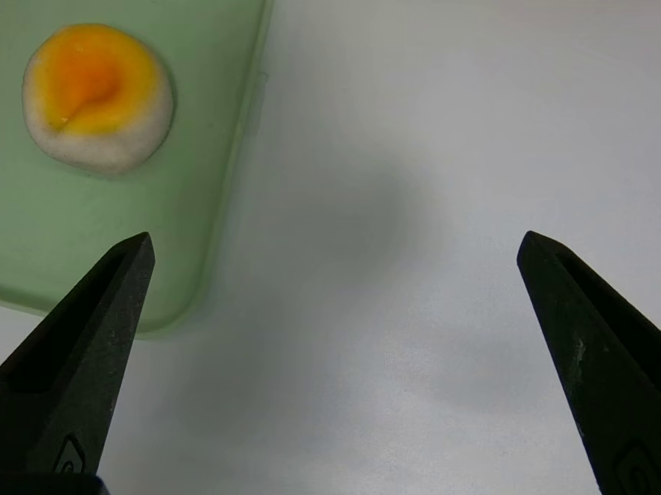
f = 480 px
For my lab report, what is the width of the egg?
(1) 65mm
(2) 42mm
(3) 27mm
(1)

